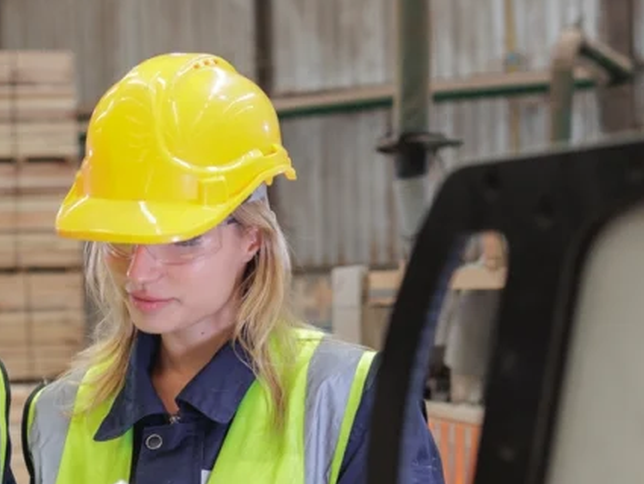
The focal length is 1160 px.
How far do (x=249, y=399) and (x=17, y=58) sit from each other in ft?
21.7

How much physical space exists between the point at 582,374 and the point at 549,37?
10128 mm

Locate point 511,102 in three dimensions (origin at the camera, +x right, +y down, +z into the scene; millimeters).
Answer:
(1646, -1221, 10586)

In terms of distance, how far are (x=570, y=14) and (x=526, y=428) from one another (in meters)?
10.2

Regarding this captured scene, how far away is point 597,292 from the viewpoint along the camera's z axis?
0.79 metres

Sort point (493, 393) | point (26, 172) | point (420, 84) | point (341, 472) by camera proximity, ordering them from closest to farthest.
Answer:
point (493, 393), point (341, 472), point (420, 84), point (26, 172)

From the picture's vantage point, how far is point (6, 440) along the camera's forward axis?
1866mm

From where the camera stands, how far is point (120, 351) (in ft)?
6.83

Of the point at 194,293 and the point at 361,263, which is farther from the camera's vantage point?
the point at 361,263

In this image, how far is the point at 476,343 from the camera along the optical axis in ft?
21.5

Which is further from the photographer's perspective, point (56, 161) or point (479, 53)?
point (479, 53)

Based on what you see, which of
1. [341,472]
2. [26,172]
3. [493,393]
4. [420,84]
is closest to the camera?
[493,393]

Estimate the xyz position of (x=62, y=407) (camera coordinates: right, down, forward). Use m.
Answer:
(-0.47, 0.30, 2.04)

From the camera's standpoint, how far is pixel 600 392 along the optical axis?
2.58ft

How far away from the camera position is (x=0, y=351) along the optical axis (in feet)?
25.3

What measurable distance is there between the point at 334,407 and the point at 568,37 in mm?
5870

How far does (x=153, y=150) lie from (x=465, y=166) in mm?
1206

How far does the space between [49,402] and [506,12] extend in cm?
913

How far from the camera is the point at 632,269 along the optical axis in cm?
78

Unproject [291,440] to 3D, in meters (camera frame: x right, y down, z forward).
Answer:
(-0.05, 0.32, 1.86)

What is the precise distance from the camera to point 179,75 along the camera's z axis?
6.82 feet

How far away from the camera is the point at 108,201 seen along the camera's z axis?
79.9 inches

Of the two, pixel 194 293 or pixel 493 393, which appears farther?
pixel 194 293
